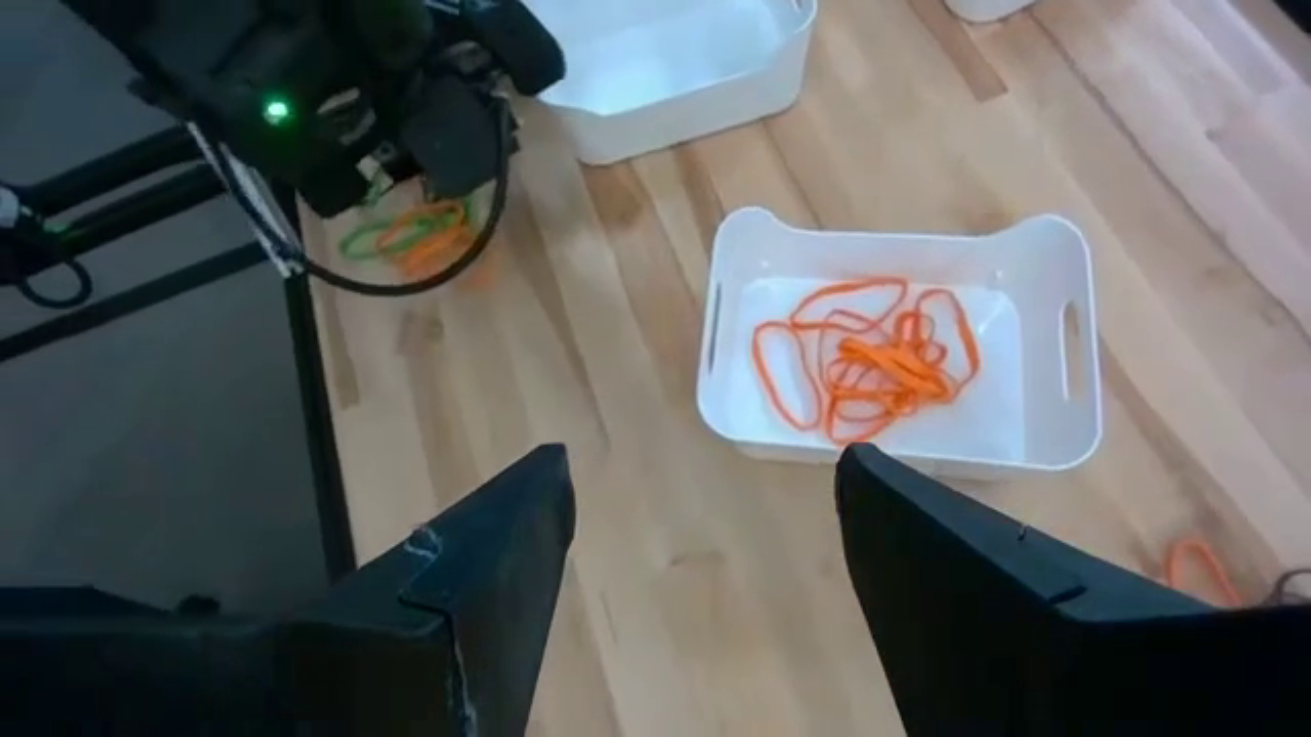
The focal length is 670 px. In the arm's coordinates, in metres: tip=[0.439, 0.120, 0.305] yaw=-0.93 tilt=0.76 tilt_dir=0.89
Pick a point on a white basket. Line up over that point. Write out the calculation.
White basket: pixel (1021, 422)
Spot straight below the gripper: (790, 583)
Error right in the picture ≈ 0.141 m
Error up in the picture ≈ 0.090 m
Picture right, in the arm's axes = (cos(yaw), sin(yaw)) = (cos(-0.93), sin(-0.93)) = (0.598, -0.802)
Picture up, in the arm's axes = (-sin(yaw), cos(yaw)) = (0.802, 0.598)
Move = error right × picture right + error up × picture up = 0.141 × (0.598, -0.802) + 0.090 × (0.802, 0.598) = (0.156, -0.059) m
New position = tip + move = (0.439, 0.120) + (0.156, -0.059) = (0.595, 0.061) m
Length of the move = √(0.156² + (-0.059)²) = 0.167 m
Lined up before the move (within 0.02 m)? 0.167 ≥ 0.02, so no
